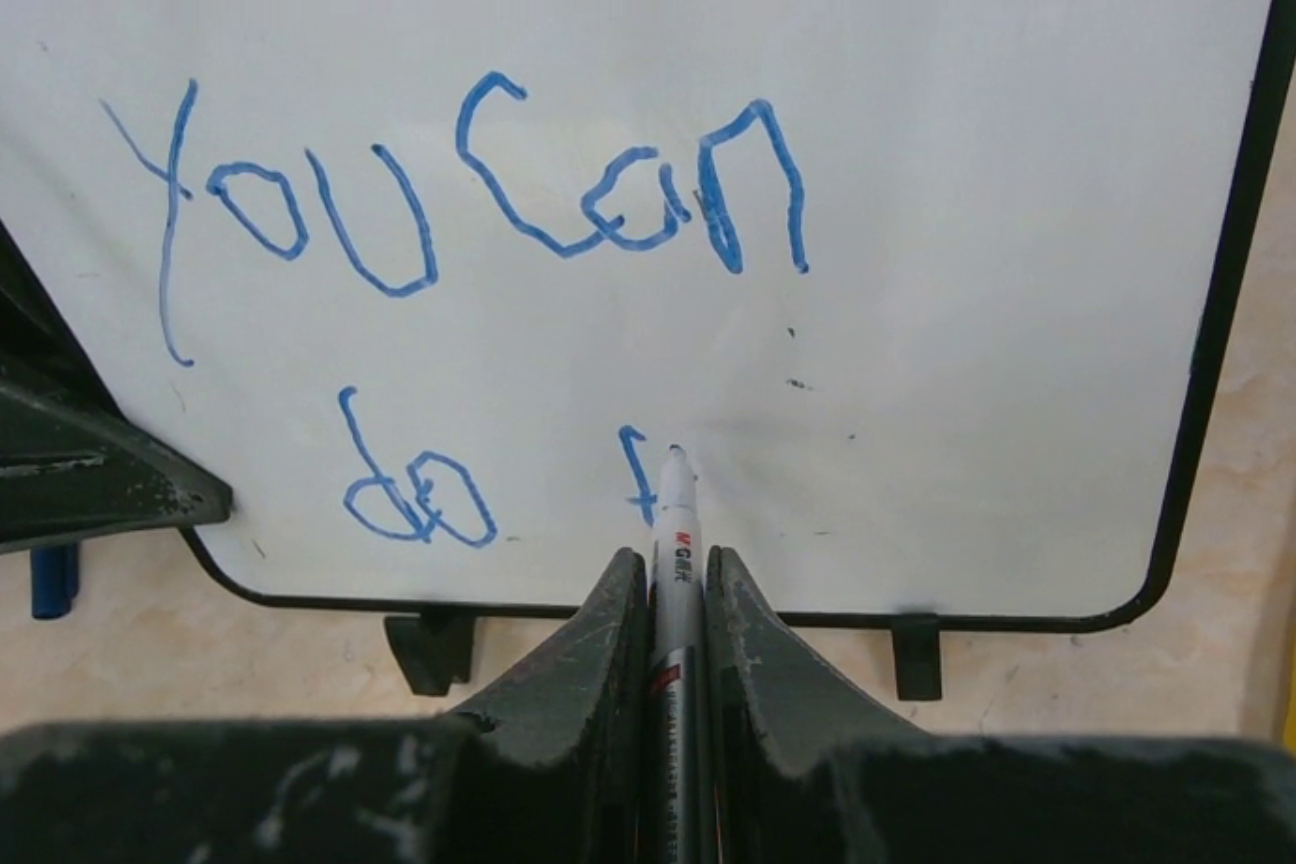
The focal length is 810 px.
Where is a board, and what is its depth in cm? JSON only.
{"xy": [998, 280], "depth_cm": 16.9}
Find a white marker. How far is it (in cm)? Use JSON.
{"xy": [676, 533], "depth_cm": 14.5}
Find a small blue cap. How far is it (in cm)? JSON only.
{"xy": [51, 581], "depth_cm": 31.3}
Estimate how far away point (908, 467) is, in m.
0.199
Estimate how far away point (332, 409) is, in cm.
22.2
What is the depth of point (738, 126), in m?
0.161
